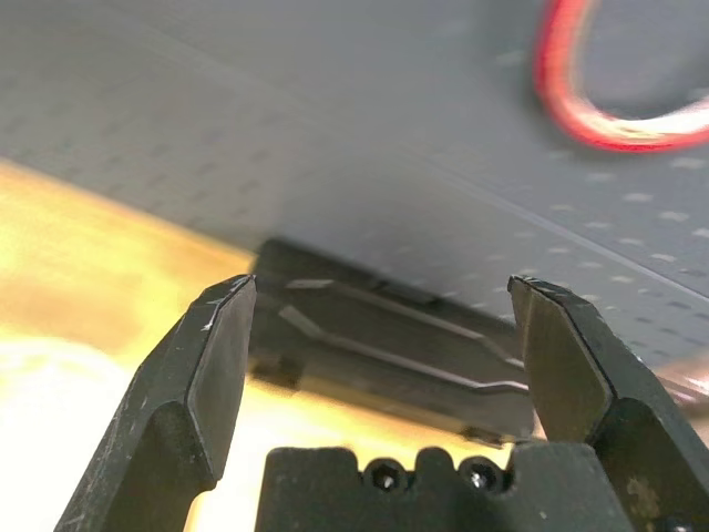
(1) In the actual world, the black box near x=389, y=355 is how far from the point at x=502, y=379 in inches? Tell me briefly.
Solution: I get 3.1 in.
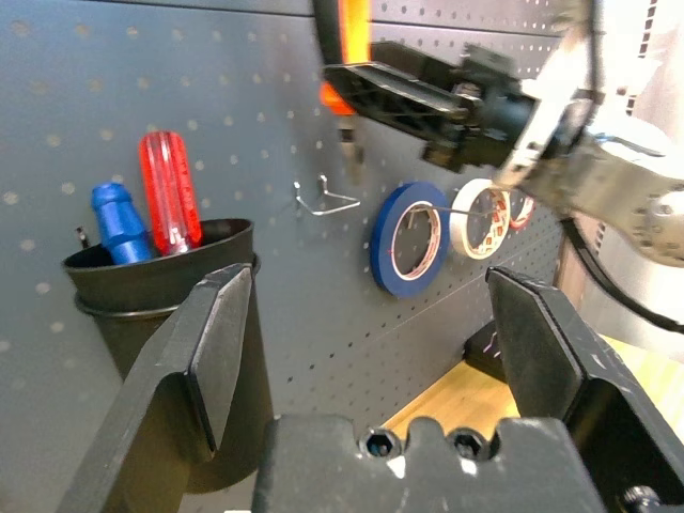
(2) In the actual world, the bare metal hook near x=327, y=199 is how far from the point at x=490, y=151 in inches? Tell me briefly.
Solution: I get 5.4 in.
